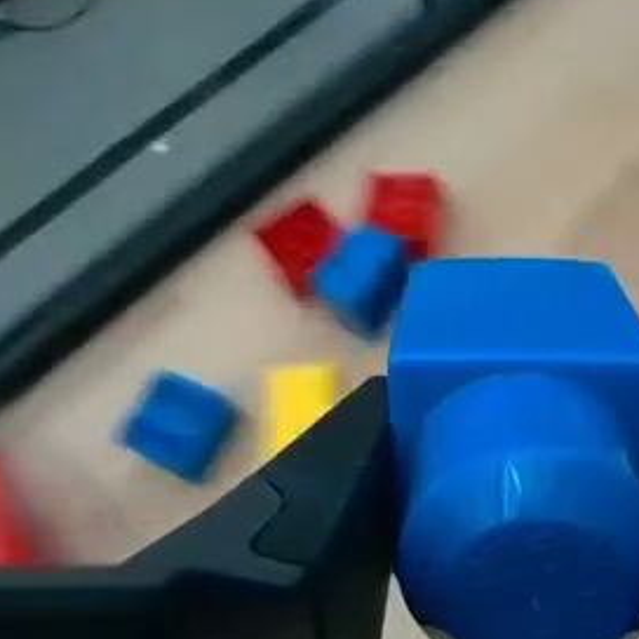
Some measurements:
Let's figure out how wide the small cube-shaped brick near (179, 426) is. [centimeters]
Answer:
I'd say 3.4 centimeters.
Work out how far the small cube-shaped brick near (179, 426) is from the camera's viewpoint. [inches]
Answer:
Maybe 10.8 inches.
